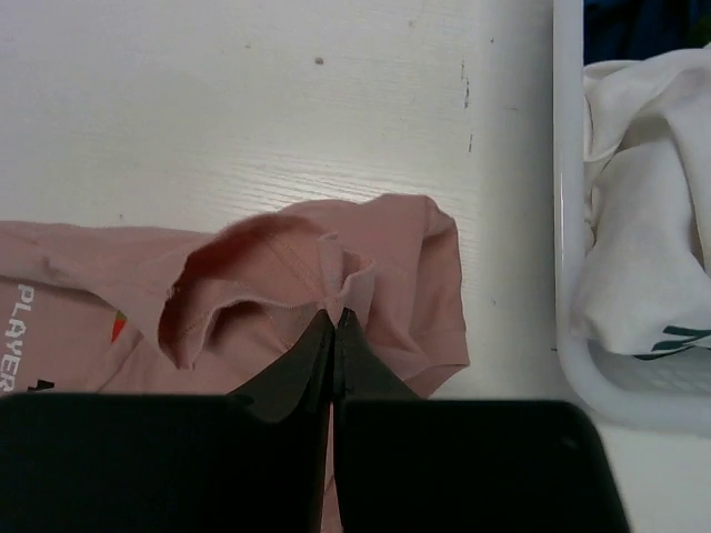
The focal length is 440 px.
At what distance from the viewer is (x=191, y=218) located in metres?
0.317

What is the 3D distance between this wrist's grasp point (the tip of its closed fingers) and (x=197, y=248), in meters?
0.110

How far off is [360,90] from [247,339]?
19.6 cm

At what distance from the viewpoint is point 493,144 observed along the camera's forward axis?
308 millimetres

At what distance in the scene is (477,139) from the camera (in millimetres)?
309

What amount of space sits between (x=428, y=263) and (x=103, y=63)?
29.0 cm

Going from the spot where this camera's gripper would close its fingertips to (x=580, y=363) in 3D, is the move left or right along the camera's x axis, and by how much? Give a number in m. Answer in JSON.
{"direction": "right", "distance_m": 0.107}

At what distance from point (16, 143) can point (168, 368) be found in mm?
218

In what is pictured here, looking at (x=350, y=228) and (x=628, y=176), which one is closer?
(x=628, y=176)

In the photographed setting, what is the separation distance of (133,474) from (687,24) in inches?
12.33

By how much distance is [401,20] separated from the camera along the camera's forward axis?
1.046 feet

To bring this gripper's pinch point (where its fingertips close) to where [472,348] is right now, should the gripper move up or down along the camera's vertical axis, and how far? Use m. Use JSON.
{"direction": "down", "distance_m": 0.035}

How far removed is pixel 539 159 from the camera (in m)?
0.305

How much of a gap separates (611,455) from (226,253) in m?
0.281

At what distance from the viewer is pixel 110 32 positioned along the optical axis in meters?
0.332

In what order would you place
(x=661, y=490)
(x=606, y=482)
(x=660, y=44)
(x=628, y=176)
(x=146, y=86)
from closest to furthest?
1. (x=606, y=482)
2. (x=628, y=176)
3. (x=660, y=44)
4. (x=661, y=490)
5. (x=146, y=86)

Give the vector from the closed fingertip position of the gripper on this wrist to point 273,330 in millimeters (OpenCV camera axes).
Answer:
(-39, 15, 89)

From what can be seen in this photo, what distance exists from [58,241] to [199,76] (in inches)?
6.11

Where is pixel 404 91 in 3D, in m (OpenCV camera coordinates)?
(0.036, -0.132, 0.315)

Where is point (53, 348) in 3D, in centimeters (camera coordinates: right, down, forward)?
(-21.6, 5.4, 30.8)

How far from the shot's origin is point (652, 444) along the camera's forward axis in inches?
11.34

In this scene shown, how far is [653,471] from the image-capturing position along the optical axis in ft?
0.941

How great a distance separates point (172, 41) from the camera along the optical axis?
328 millimetres

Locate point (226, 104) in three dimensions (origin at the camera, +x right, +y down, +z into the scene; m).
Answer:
(-0.096, -0.125, 0.322)

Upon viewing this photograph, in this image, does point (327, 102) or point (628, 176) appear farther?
point (327, 102)

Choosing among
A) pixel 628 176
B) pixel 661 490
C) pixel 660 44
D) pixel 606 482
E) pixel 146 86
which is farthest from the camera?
pixel 146 86

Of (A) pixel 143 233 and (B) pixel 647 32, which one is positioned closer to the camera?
(B) pixel 647 32
